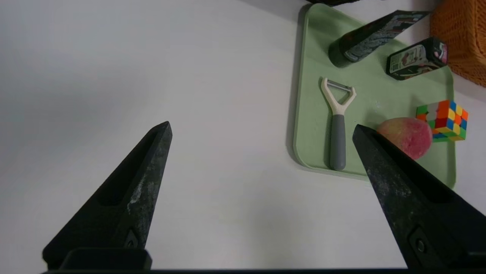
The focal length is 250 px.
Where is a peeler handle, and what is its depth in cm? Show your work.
Position in the image: (338, 130)
Edges: (337, 114), (337, 170)
Apparent size = 170 - 114 = 56 px
Actual size: about 8.4 cm
Distance = focal length * actual size / apparent size = 250 * 8.4 / 56 = 37.5 cm
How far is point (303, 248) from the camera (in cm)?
34.0
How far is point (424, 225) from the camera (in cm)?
7.6
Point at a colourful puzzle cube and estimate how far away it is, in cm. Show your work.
Position in the image: (444, 114)
Edges: (441, 101), (443, 141)
Apparent size = sqrt((443 - 441)^2 + (141 - 101)^2) = 40 px
Actual size: about 7.3 cm
Distance = focal length * actual size / apparent size = 250 * 7.3 / 40 = 45.6 cm
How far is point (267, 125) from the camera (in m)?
0.34
